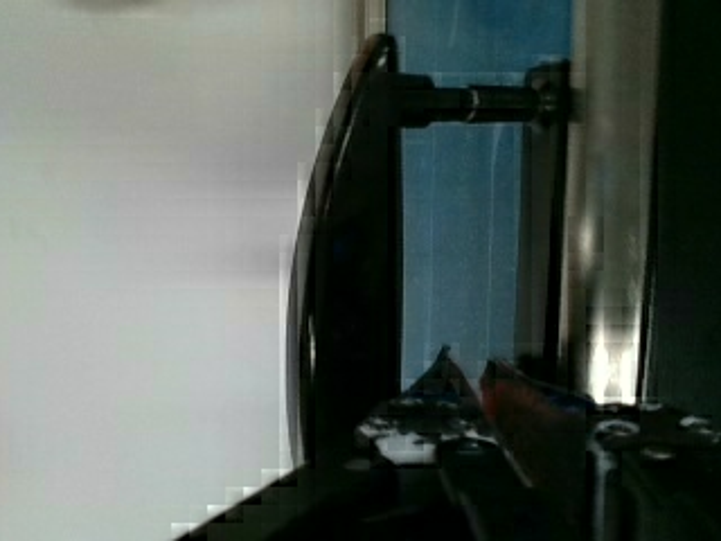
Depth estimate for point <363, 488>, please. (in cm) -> 10.4cm
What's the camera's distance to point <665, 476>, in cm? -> 10.7cm
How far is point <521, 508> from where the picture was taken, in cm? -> 8.8cm
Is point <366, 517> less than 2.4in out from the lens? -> No
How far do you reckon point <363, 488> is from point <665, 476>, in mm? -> 46mm
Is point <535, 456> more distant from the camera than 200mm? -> No
